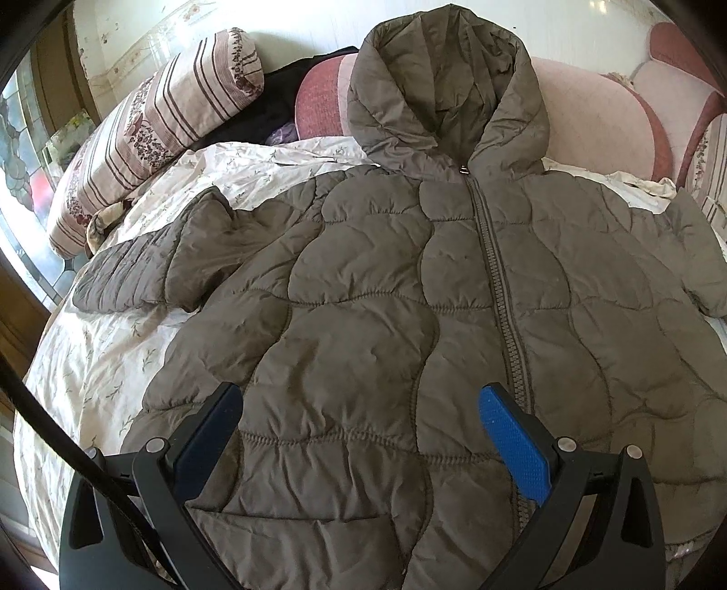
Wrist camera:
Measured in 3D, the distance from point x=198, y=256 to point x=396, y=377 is 200 millimetres.
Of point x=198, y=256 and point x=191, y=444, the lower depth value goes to point x=191, y=444.
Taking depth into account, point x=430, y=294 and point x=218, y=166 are 500 millimetres apart.
